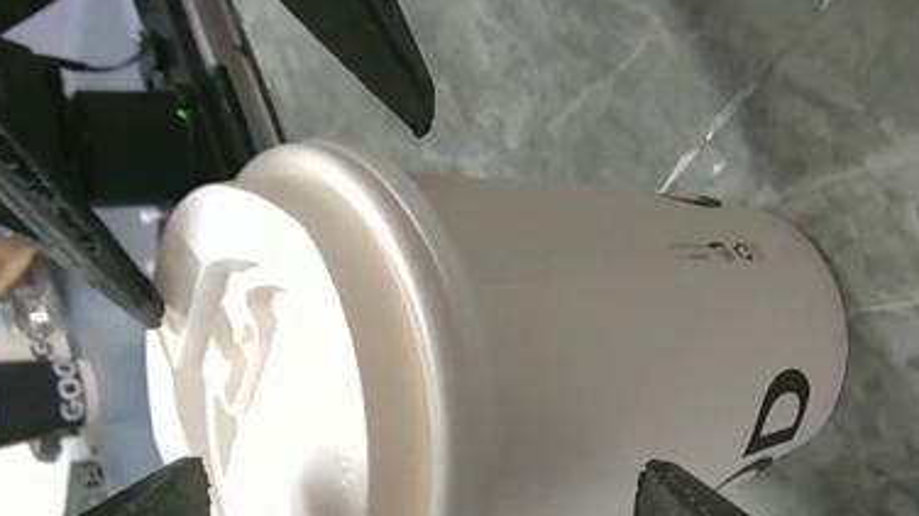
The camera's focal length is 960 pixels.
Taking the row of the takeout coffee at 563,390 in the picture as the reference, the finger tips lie below it.
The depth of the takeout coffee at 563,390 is 15.2 centimetres.
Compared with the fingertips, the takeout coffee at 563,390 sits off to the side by 2.2 centimetres to the right.
